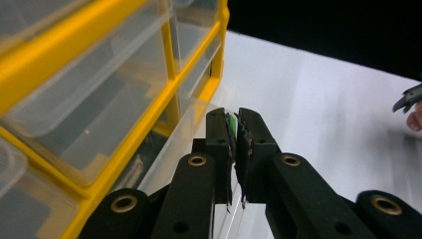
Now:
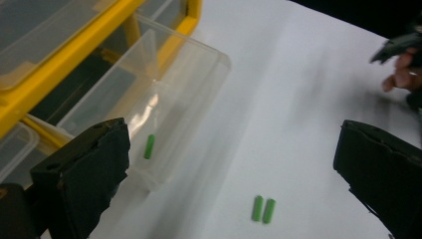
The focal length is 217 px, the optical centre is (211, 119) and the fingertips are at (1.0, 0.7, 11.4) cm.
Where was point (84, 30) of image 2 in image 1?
[141, 118]
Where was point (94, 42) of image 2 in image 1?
[148, 127]
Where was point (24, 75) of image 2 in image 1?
[100, 168]
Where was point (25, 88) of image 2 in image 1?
[101, 179]
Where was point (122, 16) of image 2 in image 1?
[168, 99]
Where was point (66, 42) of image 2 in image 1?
[129, 132]
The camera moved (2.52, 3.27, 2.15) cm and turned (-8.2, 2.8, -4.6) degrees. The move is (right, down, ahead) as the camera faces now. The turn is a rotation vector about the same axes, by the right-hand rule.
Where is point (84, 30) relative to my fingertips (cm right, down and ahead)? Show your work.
In image 1: (141, 118)
Lens distortion: small
With the camera's turn undone = (141, 118) rotated by (8.2, -2.8, 4.6) degrees = (130, 80)
Shift in y = 80 - 30 = 50 px
Pixels from centre = 80 - 119 = -39 px
Depth = (focal length * move down - pixels from centre * move ahead) / shift = (217 * 3.27 - (-39) * 2.15) / 50 = (709.59 - (-83.85)) / 50 = 793.44 / 50 = 15.9 cm
Right of the camera = (x - centre x) * depth / focal length = (84 - 211) * 15.9 / 217 = -9.3 cm
Down from the camera = (y - centre y) * depth / focal length = (30 - 119) * 15.9 / 217 = -6.5 cm
From the fingertips = (right, down, depth) - fingertips = (-9.3, -6.5, 15.9) - (1.0, 0.7, 11.4) = (-10.3, -7.2, 4.5) cm
Would closing now pinch that exact spot? no
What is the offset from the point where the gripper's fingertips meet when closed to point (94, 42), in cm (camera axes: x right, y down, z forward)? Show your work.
In image 1: (148, 127)
Lens distortion: small
With the camera's turn undone = (148, 127) rotated by (8.2, -2.8, 4.6) degrees = (137, 90)
Shift in y = 90 - 42 = 48 px
Pixels from centre = 90 - 119 = -29 px
Depth = (focal length * move down - pixels from centre * move ahead) / shift = (217 * 3.27 - (-29) * 2.15) / 48 = (709.59 - (-62.35)) / 48 = 771.94 / 48 = 16.1 cm
Right of the camera = (x - centre x) * depth / focal length = (94 - 211) * 16.1 / 217 = -8.7 cm
Down from the camera = (y - centre y) * depth / focal length = (42 - 119) * 16.1 / 217 = -5.7 cm
From the fingertips = (right, down, depth) - fingertips = (-8.7, -5.7, 16.1) - (1.0, 0.7, 11.4) = (-9.7, -6.4, 4.7) cm
Would closing now pinch that exact spot? no
